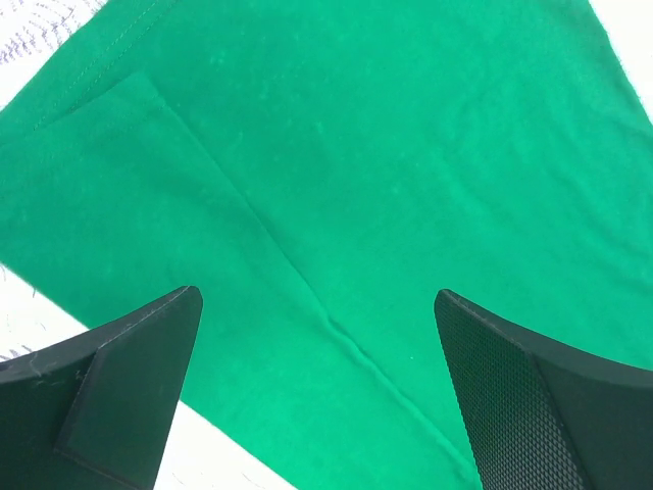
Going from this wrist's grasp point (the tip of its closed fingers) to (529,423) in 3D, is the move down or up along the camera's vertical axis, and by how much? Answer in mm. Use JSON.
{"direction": "down", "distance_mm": 18}

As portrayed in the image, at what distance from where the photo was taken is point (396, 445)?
284mm

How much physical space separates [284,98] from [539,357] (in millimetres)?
188

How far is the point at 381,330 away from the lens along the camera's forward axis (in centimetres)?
26.5

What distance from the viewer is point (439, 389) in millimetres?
287

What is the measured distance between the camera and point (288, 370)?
0.25m

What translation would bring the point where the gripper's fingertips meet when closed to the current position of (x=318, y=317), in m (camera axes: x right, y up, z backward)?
(0.002, -0.025, -0.102)

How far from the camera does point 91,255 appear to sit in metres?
0.21

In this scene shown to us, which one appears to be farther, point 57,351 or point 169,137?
point 169,137

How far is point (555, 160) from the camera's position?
28.1 centimetres

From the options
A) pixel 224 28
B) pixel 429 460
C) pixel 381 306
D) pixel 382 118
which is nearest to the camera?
pixel 224 28

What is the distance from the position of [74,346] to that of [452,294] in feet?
0.36

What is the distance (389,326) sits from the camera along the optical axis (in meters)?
0.27

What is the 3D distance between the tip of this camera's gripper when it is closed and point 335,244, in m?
0.10

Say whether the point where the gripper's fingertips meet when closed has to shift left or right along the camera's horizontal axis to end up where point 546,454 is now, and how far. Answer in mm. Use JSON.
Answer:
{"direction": "right", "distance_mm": 45}

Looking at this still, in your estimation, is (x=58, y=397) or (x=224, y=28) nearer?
(x=58, y=397)

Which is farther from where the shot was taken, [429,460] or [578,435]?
[429,460]

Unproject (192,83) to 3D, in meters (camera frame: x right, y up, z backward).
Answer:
(-0.066, 0.087, -0.209)

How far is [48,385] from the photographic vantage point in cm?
6.8

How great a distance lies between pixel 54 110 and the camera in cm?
19.4

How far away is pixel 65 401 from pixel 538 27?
0.32m

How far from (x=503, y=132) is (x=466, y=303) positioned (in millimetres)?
187

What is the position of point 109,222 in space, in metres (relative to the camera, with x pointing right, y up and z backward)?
(-0.110, 0.014, -0.209)

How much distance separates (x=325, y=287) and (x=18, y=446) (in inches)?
7.66

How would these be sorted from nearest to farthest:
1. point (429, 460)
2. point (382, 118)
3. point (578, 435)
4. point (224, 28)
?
point (578, 435)
point (224, 28)
point (382, 118)
point (429, 460)

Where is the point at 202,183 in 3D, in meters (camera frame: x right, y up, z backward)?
(-0.063, 0.036, -0.219)

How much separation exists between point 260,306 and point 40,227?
122 millimetres
